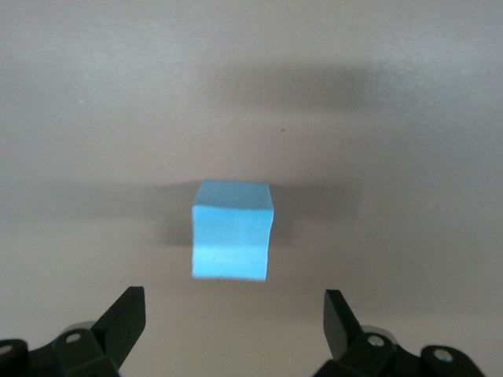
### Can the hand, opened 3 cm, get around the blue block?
no

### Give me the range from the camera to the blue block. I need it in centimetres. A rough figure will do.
22 cm

